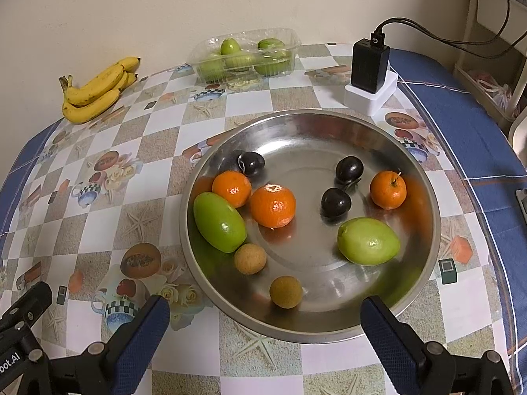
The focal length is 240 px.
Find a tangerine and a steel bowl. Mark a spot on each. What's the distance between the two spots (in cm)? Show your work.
Tangerine: pixel (273, 206), depth ≈ 19.8 cm
Steel bowl: pixel (428, 212), depth ≈ 18.0 cm
Gap in the image plane ≈ 14.0 cm
Depth gap = 19.8 − 18.0 = 1.8 cm
Distance = √(gap in the image plane² + depth gap²) = √(14.0² + 1.8²) = 14.1 cm
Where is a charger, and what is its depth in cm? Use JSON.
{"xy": [370, 66], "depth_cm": 22.5}
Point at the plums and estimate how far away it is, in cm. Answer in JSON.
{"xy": [336, 203], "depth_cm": 20.7}
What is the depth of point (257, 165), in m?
0.241
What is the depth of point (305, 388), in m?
0.158
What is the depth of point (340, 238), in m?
0.183
